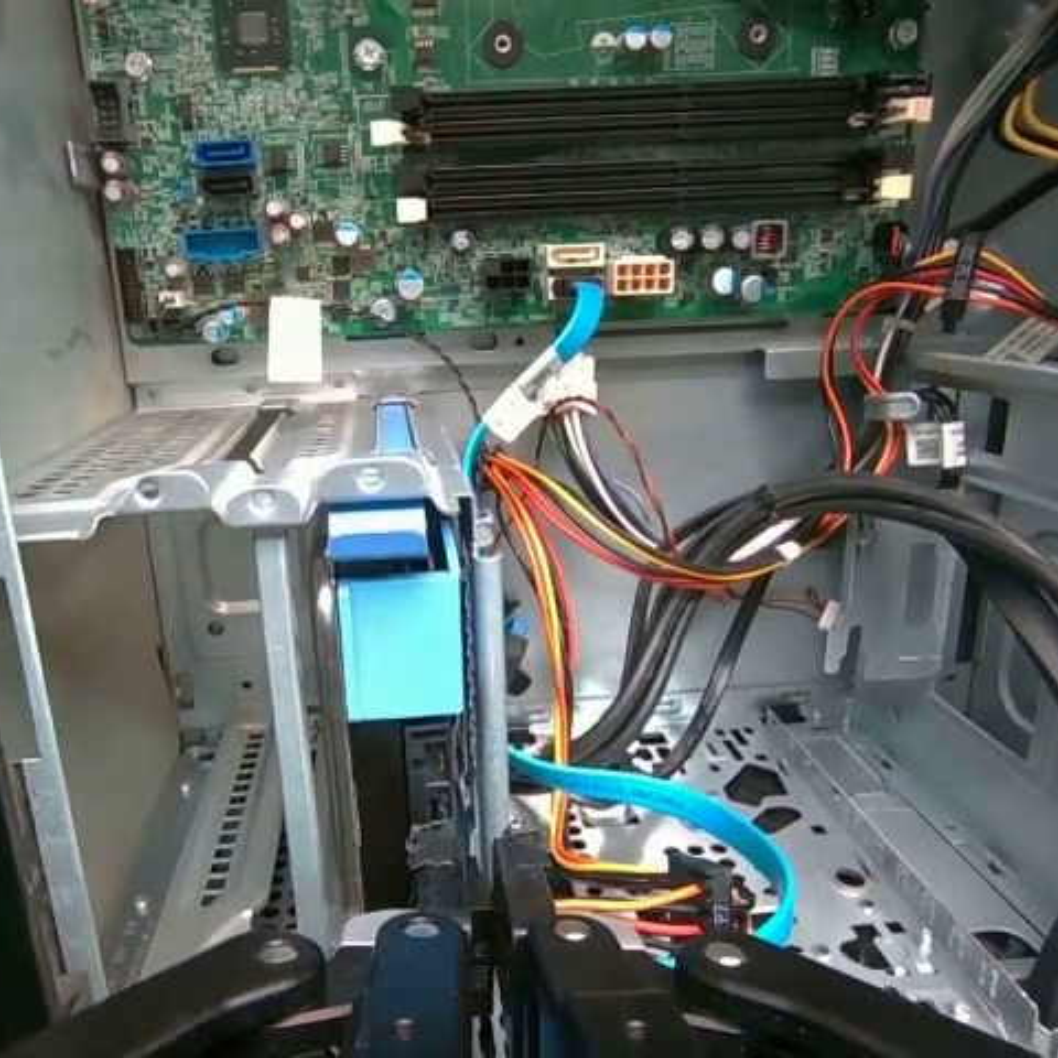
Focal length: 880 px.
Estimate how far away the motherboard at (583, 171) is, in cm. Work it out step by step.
Real span ~ 23.8 cm
Edges: (98, 171), (907, 171)
Apparent span = 907 - 98 = 809 px
Depth = focal length * real span / apparent span = 880 * 23.8 / 809 = 25.9 cm
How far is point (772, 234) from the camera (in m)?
0.270
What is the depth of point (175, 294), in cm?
26.6
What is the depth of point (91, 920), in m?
0.157
